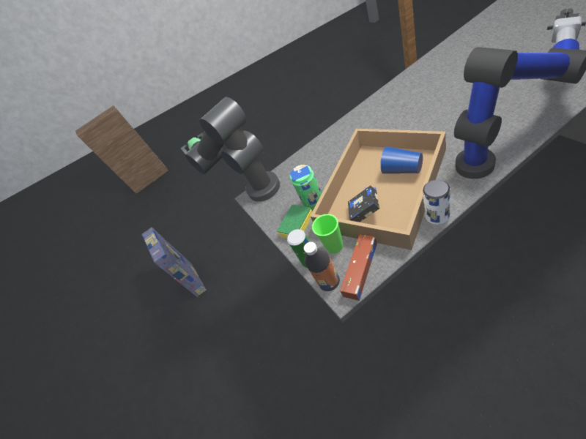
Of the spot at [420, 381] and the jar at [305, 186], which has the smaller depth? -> The jar at [305, 186]
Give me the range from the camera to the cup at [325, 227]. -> Roughly 103.3 centimetres
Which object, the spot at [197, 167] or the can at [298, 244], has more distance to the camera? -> The spot at [197, 167]
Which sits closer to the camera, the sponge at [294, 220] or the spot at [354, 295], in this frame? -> The spot at [354, 295]
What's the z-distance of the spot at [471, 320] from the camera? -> Roughly 159.6 centimetres
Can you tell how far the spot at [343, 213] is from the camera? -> Roughly 112.2 centimetres
